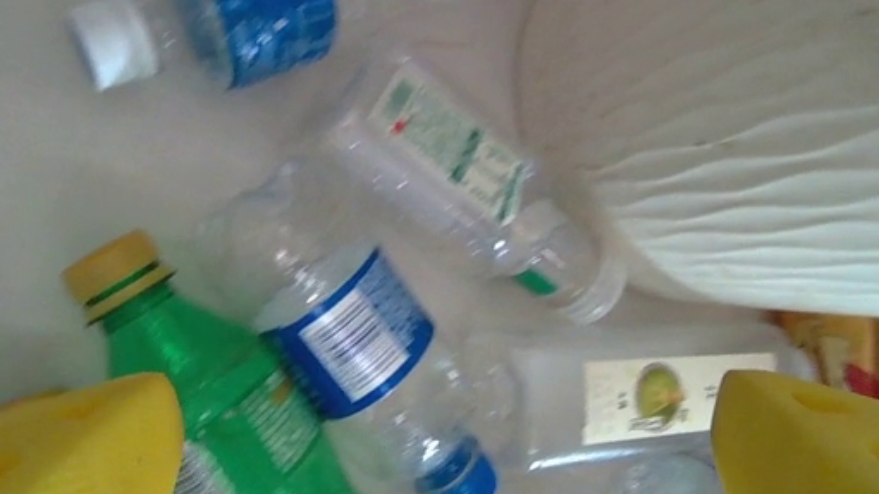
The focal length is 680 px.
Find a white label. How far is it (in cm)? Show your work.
Pixel: (637, 398)
Opposite edges: (677, 359), (681, 433)
Apparent size = √((681 - 677)² + (433 - 359)²) = 74 px
Actual size ≈ 3.2 cm
Distance = focal length · actual size / apparent size = 680 · 3.2 / 74 = 29.4 cm
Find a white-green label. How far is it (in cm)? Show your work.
Pixel: (420, 117)
Opposite edges: (385, 91), (518, 200)
Apparent size = √((518 - 385)² + (200 - 91)²) = 172 px
Actual size ≈ 7.1 cm
Distance = focal length · actual size / apparent size = 680 · 7.1 / 172 = 28.1 cm
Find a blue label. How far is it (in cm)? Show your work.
Pixel: (367, 336)
Opposite edges: (300, 384), (413, 296)
Apparent size = √((413 - 300)² + (384 - 296)²) = 143 px
Actual size ≈ 5.1 cm
Distance = focal length · actual size / apparent size = 680 · 5.1 / 143 = 24.3 cm
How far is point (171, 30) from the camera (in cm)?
23.9
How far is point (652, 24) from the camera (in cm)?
26.8
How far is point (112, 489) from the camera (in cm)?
7.7
